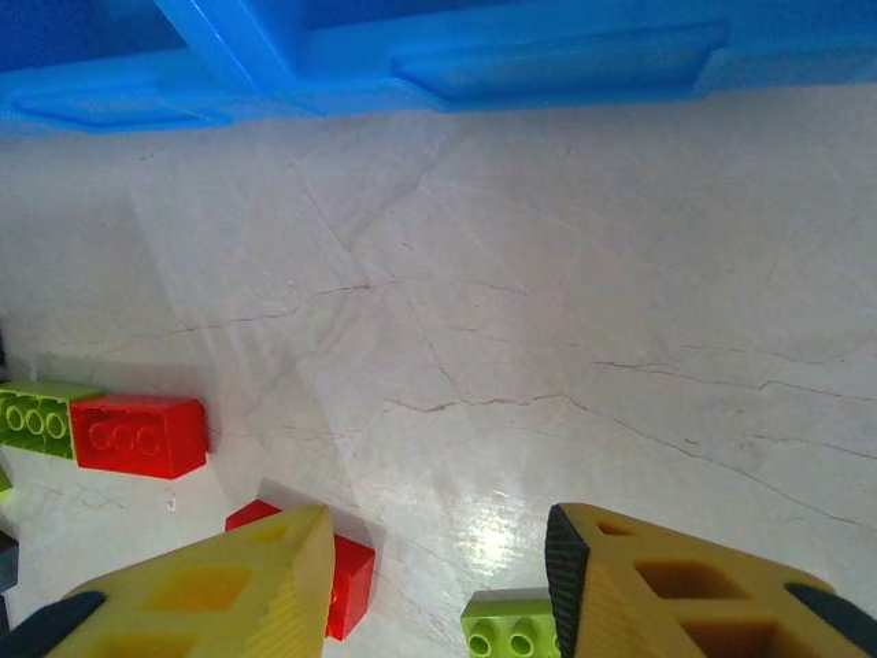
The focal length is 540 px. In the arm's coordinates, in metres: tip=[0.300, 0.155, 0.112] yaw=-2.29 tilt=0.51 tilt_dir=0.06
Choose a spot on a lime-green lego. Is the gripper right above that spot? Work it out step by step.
Lime-green lego: pixel (500, 629)
Going straight down, the gripper lands at: (547, 404)
Gap right in the picture ~ -0.015 m
Gap up in the picture ~ -0.084 m
Picture right, in the arm's axes = (cos(yaw), sin(yaw)) = (cos(-2.29), sin(-2.29)) = (-0.659, -0.752)
Picture up, in the arm's axes = (-sin(yaw), cos(yaw)) = (0.752, -0.659)
Move = gap right * picture right + gap up * picture up = -0.015 * (-0.659, -0.752) + (-0.084) * (0.752, -0.659) = (-0.053, 0.067) m
Target = tip + move = (0.300, 0.155) + (-0.053, 0.067) = (0.247, 0.222) m
Length of the move = sqrt((-0.053)**2 + 0.067**2) = 0.085 m
Lined up (within 0.02 m)? 0.085 >= 0.02, so no
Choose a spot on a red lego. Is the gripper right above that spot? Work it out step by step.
Red lego: pixel (139, 435)
Going straight down, the gripper lands at: (547, 404)
Gap right in the picture ~ -0.177 m
Gap up in the picture ~ -0.024 m
Picture right, in the arm's axes = (cos(yaw), sin(yaw)) = (cos(-2.29), sin(-2.29)) = (-0.659, -0.752)
Picture up, in the arm's axes = (-sin(yaw), cos(yaw)) = (0.752, -0.659)
Move = gap right * picture right + gap up * picture up = -0.177 * (-0.659, -0.752) + (-0.024) * (0.752, -0.659) = (0.099, 0.149) m
Target = tip + move = (0.300, 0.155) + (0.099, 0.149) = (0.399, 0.304) m
Length of the move = sqrt(0.099**2 + 0.149**2) = 0.179 m
Lined up (within 0.02 m)? 0.179 >= 0.02, so no
